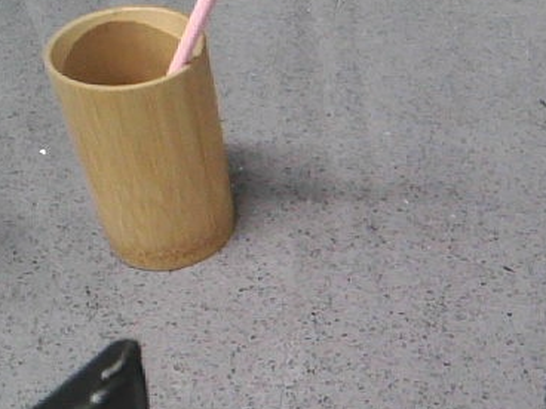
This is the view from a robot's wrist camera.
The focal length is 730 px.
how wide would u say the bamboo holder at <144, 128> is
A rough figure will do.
Width-wise, the bamboo holder at <144, 128> comes in at 0.07 m.
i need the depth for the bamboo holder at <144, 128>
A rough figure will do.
In camera coordinates, the bamboo holder at <144, 128> has a depth of 0.35 m.
